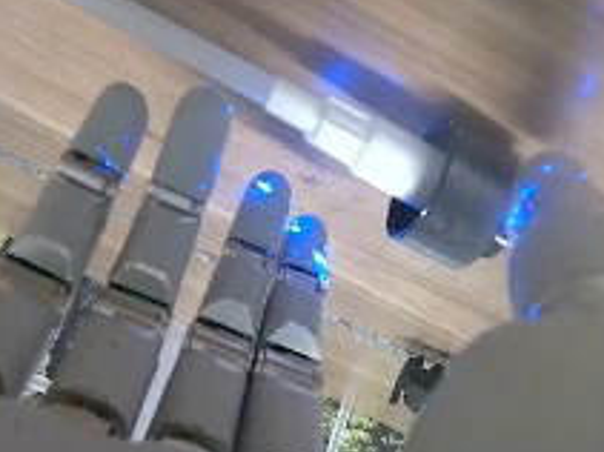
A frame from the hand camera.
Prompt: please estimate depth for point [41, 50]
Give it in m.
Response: 0.224 m

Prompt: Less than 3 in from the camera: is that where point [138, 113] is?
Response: No

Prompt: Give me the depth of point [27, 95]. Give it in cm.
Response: 26.6 cm

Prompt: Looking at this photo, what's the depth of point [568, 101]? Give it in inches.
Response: 5.6 in

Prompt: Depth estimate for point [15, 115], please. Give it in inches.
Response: 11.5 in

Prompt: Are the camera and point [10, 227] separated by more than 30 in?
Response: No

